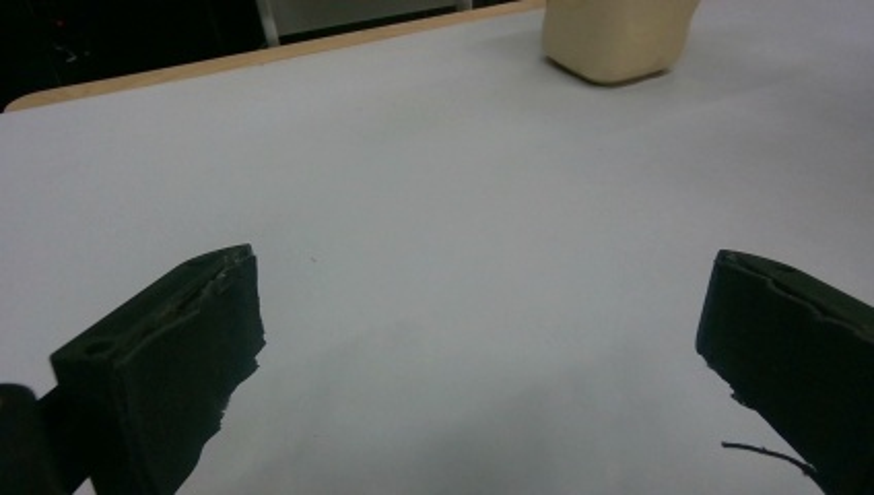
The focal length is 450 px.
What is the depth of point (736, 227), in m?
0.204
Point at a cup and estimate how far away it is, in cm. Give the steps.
Pixel: (617, 36)
Edge pixels: (543, 42), (685, 42)
Size in the image = 685 - 543 = 142 px
Physical size ≈ 9.8 cm
Distance from the camera = focal length * physical size / size in the image = 450 * 9.8 / 142 = 31.1 cm
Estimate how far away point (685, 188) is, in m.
0.227
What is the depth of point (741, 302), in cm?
8.1
